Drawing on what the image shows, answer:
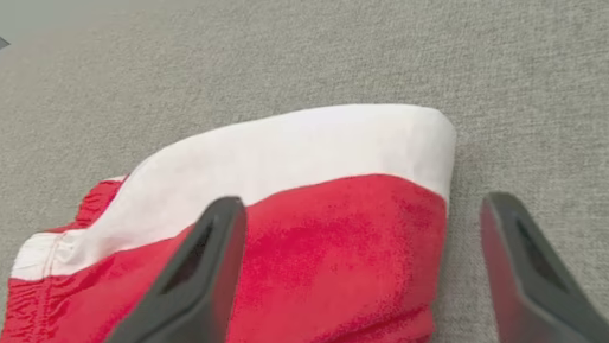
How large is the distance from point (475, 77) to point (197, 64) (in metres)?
0.170

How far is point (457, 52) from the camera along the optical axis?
0.736ft

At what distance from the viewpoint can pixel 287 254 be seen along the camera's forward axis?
0.160 m

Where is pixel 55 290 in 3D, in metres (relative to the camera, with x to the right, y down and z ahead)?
(-0.084, 0.040, 0.204)

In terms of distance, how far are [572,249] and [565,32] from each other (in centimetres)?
8.6

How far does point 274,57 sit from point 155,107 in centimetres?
7.6

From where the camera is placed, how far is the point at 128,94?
34.9cm

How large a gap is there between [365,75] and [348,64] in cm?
1.3

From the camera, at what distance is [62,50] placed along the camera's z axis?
0.462 meters

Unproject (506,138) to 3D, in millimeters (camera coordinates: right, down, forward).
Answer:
(68, -11, 190)

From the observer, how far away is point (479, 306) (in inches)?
6.51

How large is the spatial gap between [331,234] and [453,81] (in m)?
0.094

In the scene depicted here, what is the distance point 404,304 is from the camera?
14.4cm

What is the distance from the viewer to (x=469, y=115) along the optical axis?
0.668 feet

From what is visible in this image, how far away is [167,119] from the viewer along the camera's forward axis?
1.012 feet

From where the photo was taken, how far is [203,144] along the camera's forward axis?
0.639 ft

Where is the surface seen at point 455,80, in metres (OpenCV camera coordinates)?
(0.057, -0.035, 0.217)

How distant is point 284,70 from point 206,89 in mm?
49
